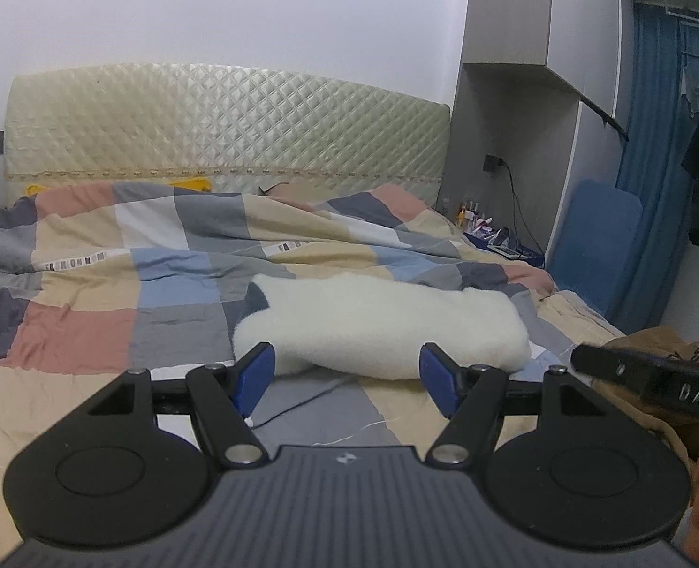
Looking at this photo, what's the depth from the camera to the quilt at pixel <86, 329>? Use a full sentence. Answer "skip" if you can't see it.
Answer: The z-distance from the camera to the quilt at pixel <86, 329> is 0.462 m.
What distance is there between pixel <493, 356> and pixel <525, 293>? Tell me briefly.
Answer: Straight-line distance, pixel <493, 356> to pixel <525, 293>: 0.368 m.
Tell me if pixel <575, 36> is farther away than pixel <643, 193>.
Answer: no
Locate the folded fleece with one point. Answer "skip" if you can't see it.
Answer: <382, 323>
